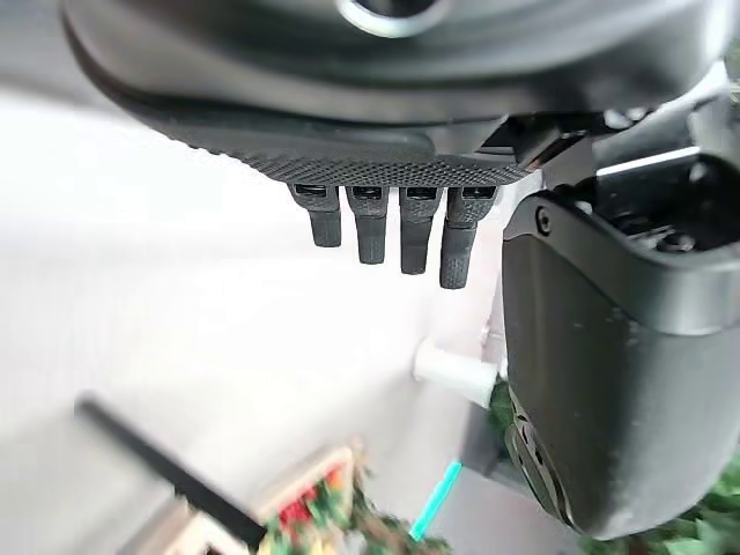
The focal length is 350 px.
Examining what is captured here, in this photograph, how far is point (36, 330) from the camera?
53.1 centimetres

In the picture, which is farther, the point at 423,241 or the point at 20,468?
the point at 20,468

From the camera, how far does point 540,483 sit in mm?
92

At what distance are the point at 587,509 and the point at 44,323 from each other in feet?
2.41

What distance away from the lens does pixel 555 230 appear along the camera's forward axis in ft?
0.22

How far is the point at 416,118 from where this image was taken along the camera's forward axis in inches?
2.06

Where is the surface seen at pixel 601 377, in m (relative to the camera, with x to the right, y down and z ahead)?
(0.037, 0.016, 0.062)

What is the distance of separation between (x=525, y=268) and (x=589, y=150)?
27mm

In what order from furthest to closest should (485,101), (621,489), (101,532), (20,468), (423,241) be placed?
1. (101,532)
2. (20,468)
3. (423,241)
4. (621,489)
5. (485,101)

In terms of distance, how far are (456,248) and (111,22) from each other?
128 mm

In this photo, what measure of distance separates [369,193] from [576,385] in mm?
87

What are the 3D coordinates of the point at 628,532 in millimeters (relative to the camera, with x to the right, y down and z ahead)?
(50, 51, 74)

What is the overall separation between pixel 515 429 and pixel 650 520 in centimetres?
3.5

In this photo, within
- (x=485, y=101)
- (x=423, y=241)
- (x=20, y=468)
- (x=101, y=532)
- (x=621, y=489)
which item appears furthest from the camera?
(x=101, y=532)

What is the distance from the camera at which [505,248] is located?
8.4cm

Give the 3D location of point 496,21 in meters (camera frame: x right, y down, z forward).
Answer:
(0.012, -0.030, 0.040)

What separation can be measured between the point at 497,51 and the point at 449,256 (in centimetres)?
11.8

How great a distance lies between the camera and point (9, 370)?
51.2cm

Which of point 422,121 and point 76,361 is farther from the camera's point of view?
point 76,361

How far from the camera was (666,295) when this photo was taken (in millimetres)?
49

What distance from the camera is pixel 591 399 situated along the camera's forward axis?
0.07 m

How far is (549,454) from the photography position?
85 mm
